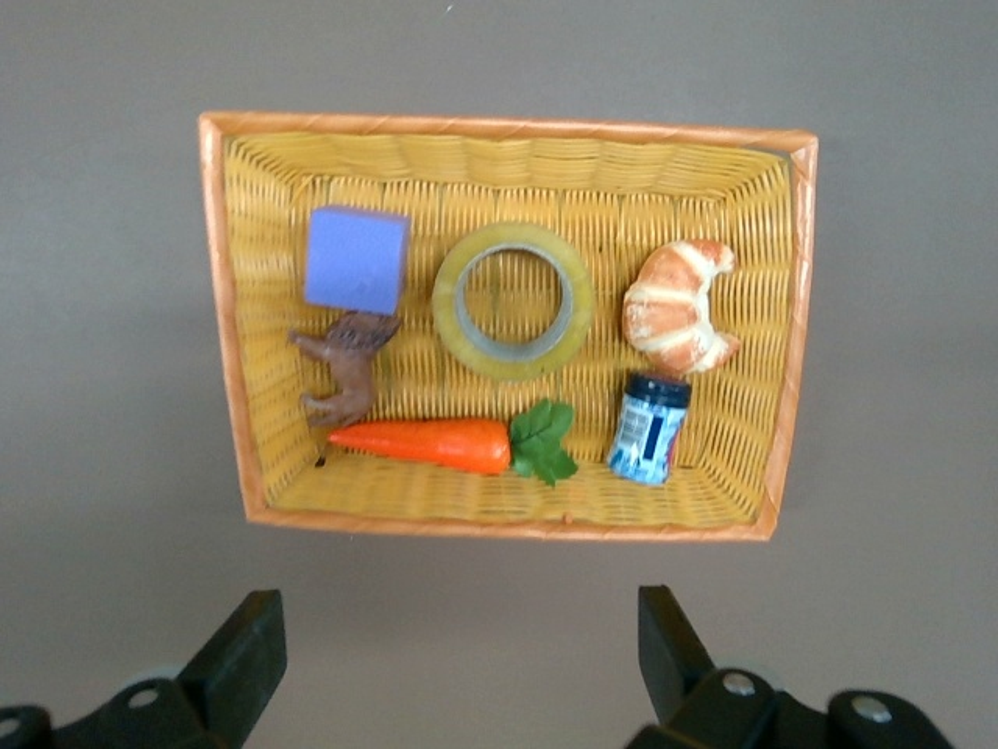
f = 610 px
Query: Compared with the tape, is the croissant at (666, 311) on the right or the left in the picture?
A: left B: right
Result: B
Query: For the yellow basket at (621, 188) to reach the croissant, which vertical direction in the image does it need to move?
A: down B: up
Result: A
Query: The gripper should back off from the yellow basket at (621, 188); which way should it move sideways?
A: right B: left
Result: B
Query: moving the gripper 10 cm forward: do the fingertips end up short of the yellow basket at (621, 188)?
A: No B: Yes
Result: B
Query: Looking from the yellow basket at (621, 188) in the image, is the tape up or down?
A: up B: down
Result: B
